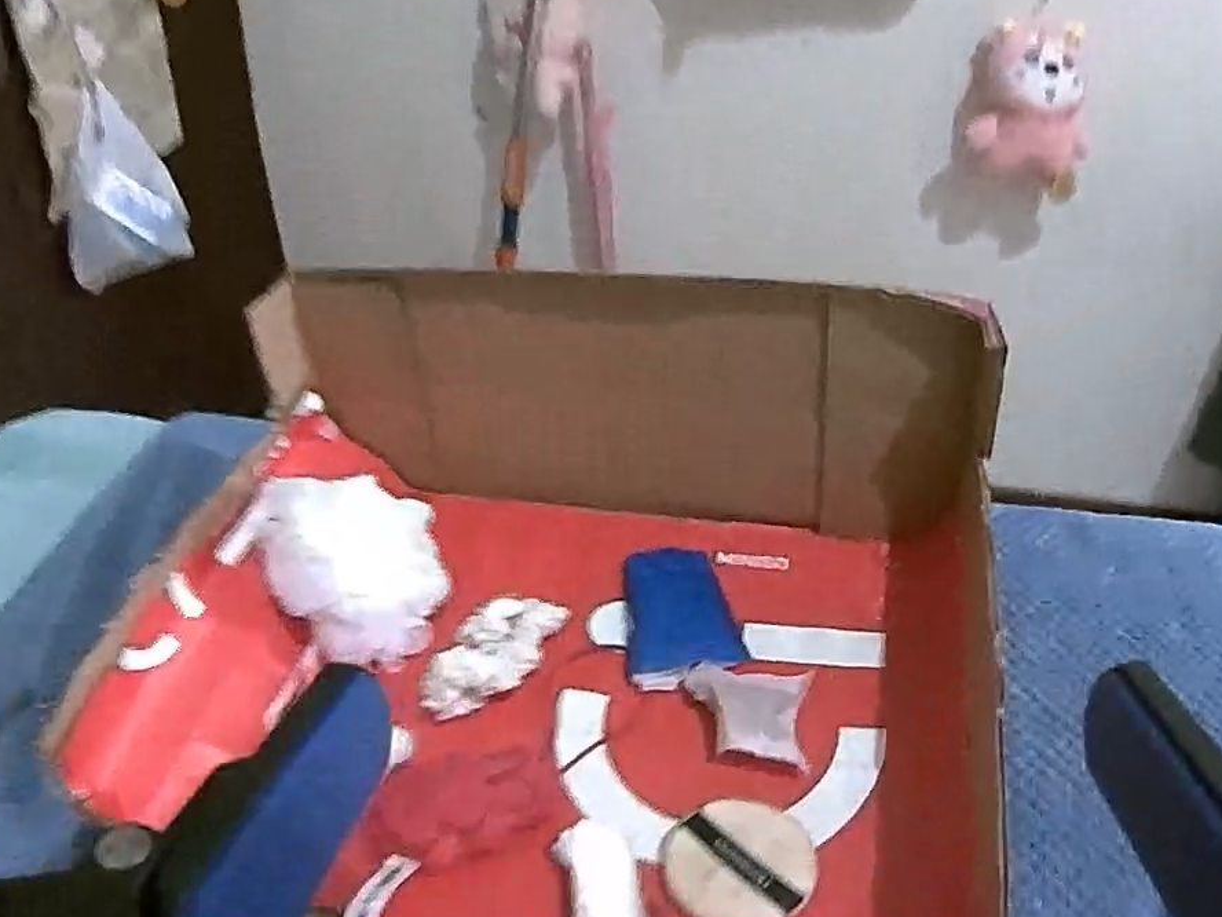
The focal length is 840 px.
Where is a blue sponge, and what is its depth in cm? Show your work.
Pixel: (680, 609)
Edge pixels: (627, 627), (724, 596)
Apparent size = sqrt((724 - 627)**2 + (627 - 596)**2) = 102 px
True size ~ 4.7 cm
Distance = focal length * true size / apparent size = 840 * 4.7 / 102 = 38.7 cm
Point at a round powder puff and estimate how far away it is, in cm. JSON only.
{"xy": [727, 880], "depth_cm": 26.8}
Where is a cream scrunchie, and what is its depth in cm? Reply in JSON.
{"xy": [493, 650], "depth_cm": 33.3}
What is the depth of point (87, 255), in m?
1.000
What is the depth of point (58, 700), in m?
0.318
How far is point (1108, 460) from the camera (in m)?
1.432
